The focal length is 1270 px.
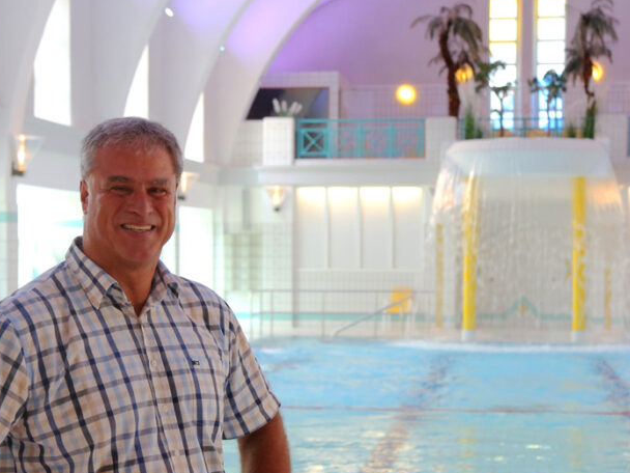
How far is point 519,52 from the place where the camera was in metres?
26.1

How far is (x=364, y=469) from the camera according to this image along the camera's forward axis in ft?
27.2

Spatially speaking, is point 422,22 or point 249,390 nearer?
point 249,390

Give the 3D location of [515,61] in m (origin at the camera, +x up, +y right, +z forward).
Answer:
(3.52, 4.05, 26.04)

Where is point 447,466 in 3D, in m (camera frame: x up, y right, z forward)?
(-1.52, 0.88, 8.43)

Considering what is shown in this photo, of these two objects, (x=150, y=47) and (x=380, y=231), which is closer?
(x=150, y=47)

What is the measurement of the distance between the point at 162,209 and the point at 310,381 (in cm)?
1168

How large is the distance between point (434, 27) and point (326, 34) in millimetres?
3378

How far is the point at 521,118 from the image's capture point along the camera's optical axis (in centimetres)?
2405

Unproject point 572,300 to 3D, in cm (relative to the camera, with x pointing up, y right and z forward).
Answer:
(-102, 409, 2033)

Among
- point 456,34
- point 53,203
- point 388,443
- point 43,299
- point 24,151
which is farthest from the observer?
point 456,34

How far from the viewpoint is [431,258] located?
22.9 m

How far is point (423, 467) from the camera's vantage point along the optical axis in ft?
27.5

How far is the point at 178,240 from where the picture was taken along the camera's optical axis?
22.1m

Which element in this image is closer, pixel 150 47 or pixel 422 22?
pixel 150 47

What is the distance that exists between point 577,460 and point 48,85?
33.9 feet

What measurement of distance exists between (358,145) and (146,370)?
75.5ft

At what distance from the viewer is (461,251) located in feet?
65.4

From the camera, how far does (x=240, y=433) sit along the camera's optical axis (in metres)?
2.32

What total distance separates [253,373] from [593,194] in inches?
661

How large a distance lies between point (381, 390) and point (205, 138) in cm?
1134

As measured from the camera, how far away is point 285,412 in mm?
11080

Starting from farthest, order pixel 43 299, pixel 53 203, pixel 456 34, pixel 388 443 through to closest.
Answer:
pixel 456 34 > pixel 53 203 > pixel 388 443 > pixel 43 299
